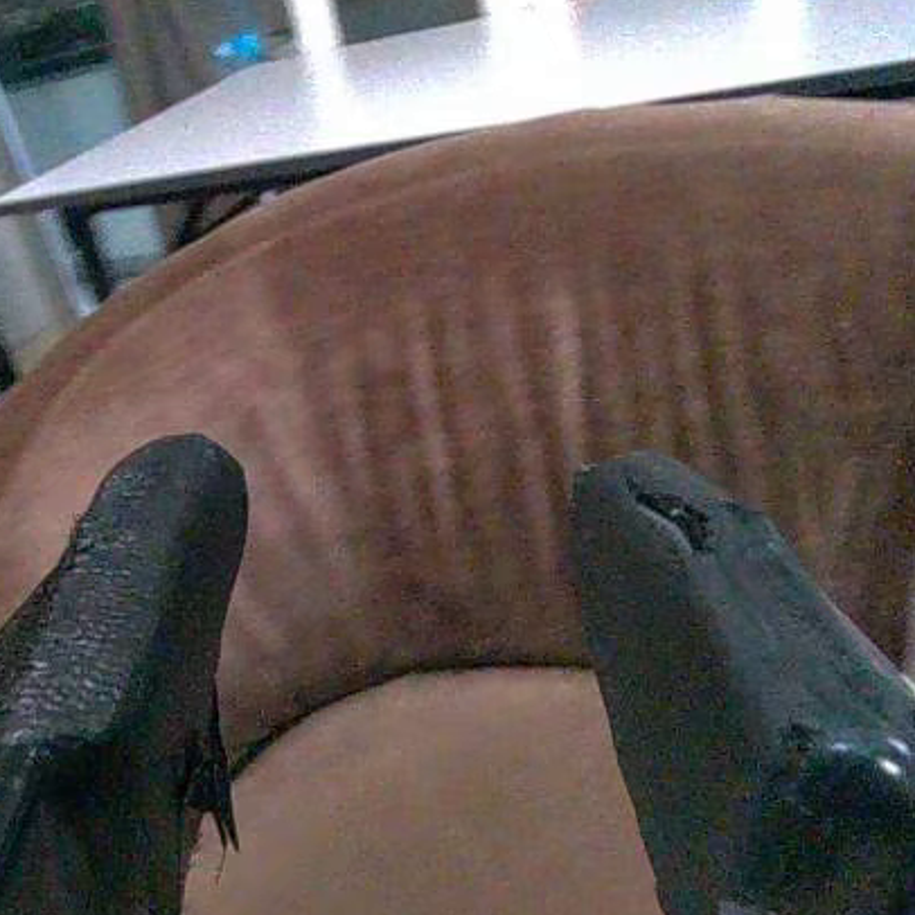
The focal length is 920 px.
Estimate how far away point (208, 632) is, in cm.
7.9
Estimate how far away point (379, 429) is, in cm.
62.7
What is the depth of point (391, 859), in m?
0.549
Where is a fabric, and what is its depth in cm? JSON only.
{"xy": [722, 285], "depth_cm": 55.5}
